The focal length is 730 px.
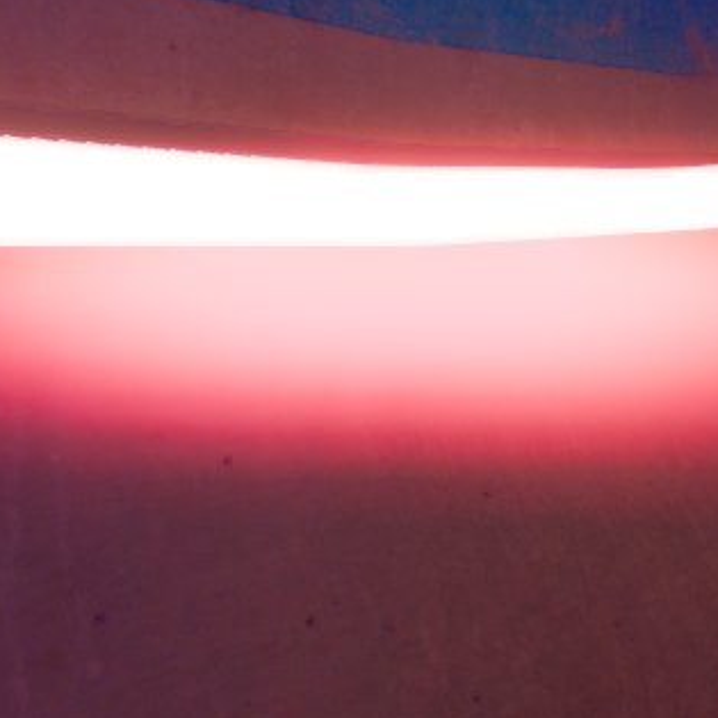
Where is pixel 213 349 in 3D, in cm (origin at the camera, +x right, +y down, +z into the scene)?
(-87, -8, 445)

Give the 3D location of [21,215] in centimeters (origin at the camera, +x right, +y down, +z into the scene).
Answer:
(-208, -91, 447)

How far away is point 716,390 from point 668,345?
0.59 m

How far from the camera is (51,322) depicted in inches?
157

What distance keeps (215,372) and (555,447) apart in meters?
2.66

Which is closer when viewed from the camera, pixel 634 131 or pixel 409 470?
pixel 409 470

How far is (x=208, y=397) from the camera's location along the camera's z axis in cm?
434

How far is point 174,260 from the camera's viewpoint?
14.6 feet

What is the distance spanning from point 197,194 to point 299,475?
213 centimetres

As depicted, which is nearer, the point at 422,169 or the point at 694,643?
the point at 694,643

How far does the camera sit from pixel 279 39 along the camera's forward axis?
4.97m

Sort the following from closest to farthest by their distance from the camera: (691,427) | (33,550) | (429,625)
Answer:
(33,550)
(429,625)
(691,427)

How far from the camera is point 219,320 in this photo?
4.53 meters

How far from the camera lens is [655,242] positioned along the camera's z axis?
7051 millimetres

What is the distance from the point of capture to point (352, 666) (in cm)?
422

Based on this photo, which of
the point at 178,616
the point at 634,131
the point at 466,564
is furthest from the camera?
the point at 634,131

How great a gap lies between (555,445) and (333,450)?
188 centimetres

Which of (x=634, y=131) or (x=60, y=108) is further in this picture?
(x=634, y=131)

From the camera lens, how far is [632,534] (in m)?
5.61

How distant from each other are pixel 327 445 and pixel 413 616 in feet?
3.55

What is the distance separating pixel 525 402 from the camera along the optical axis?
5635 millimetres

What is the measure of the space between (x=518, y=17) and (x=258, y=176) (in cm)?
290

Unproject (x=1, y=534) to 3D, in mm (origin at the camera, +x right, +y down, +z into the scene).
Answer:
(-1628, 764, 3562)
